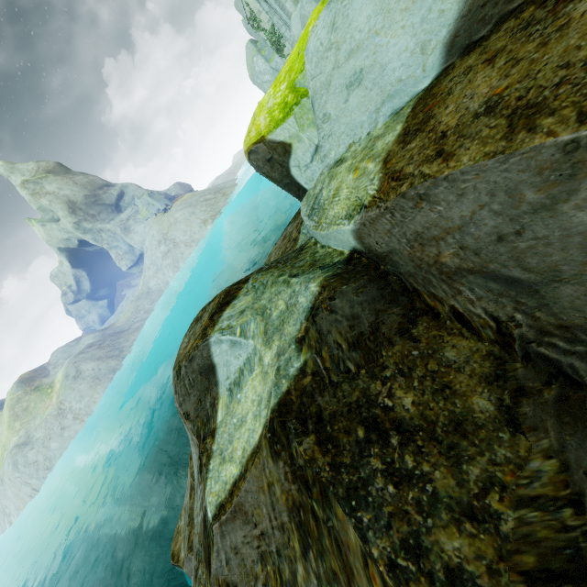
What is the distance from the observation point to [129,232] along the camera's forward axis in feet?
166

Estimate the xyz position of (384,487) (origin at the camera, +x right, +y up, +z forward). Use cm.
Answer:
(41, -86, 130)

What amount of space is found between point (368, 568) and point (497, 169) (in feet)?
5.58

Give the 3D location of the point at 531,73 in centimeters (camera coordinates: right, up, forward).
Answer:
(96, 89, 118)

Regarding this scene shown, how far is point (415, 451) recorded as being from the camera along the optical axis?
4.30 feet

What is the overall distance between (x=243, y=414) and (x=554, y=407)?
1859mm

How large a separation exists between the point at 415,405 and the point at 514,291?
2.23 ft

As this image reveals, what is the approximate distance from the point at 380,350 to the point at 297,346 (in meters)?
0.57

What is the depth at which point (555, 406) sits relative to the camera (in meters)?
1.14

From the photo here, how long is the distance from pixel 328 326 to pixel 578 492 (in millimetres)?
1259

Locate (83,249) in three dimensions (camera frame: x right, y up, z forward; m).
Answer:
(-42.89, 9.10, 60.06)

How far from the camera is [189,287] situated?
4066cm

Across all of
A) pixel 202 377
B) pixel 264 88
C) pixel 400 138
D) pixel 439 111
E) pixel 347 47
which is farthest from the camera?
pixel 264 88

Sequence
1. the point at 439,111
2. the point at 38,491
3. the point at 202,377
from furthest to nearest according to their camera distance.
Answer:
1. the point at 38,491
2. the point at 202,377
3. the point at 439,111

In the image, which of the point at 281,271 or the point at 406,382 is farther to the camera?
the point at 281,271

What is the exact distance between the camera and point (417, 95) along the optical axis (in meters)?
2.01

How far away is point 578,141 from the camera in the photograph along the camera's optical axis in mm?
943

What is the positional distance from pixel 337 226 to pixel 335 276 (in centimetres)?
44

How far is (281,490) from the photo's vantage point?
5.44 feet

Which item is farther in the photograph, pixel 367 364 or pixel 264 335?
pixel 264 335

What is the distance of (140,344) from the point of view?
108 ft

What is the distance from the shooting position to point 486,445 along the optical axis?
3.86 ft

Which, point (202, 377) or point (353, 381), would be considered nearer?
point (353, 381)
